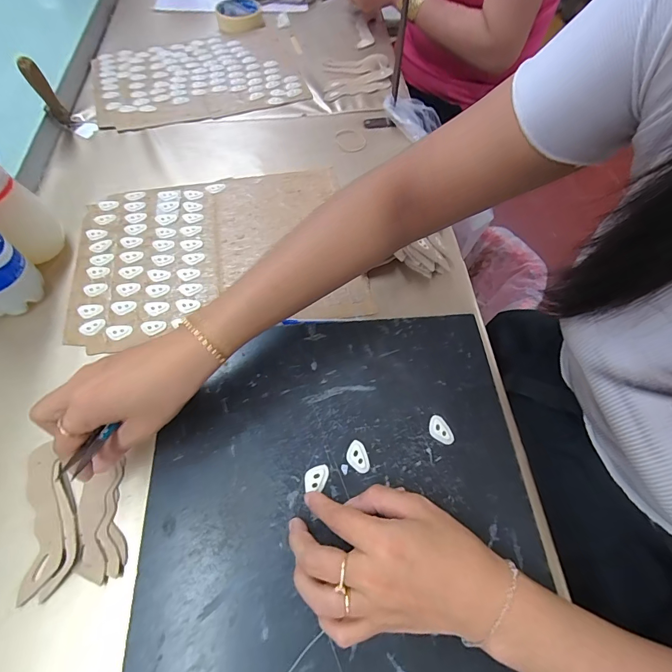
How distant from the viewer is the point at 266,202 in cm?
49.1

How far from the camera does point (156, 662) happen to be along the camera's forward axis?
0.826 ft

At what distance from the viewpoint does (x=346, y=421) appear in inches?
13.15

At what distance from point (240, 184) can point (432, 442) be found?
40.2cm

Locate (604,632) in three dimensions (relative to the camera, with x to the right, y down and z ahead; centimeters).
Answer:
(16.4, 18.1, 23.2)

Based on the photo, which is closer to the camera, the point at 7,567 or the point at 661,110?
the point at 661,110

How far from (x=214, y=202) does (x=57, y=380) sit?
27.0 centimetres

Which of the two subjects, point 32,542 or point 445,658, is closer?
point 445,658

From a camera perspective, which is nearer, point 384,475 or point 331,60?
point 384,475

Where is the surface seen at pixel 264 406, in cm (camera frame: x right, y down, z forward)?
(-6.3, 6.3, 33.9)

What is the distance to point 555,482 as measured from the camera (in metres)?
0.342

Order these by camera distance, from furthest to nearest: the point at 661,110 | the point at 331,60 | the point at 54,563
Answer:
the point at 331,60, the point at 54,563, the point at 661,110

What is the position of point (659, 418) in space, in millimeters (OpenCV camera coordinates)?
(188, 48, 220)

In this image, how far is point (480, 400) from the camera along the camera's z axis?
1.136 feet

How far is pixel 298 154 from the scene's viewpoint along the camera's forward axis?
537 mm

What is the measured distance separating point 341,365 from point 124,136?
486 millimetres

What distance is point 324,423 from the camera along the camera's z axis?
0.333 m

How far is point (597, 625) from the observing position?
23.5 centimetres

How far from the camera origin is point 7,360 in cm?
37.8

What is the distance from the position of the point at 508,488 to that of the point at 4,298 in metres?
0.510

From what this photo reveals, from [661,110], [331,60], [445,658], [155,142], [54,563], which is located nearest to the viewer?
[661,110]

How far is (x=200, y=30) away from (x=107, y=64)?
0.226 meters

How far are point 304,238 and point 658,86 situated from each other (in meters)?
0.228
